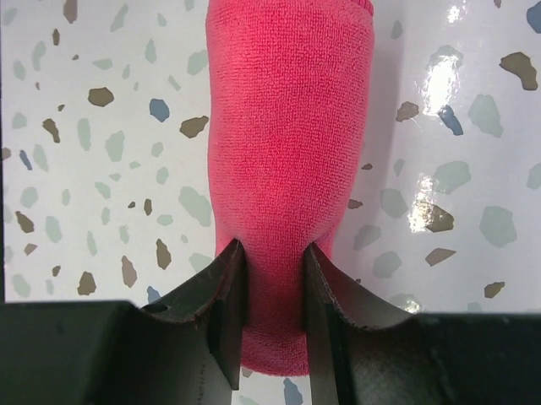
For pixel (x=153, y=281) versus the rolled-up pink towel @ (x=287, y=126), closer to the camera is the rolled-up pink towel @ (x=287, y=126).
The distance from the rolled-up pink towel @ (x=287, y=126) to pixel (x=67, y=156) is 18 centimetres.
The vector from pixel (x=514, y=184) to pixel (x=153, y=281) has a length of 21 centimetres.
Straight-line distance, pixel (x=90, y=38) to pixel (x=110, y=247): 14 centimetres.
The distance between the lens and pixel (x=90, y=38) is 21 centimetres.
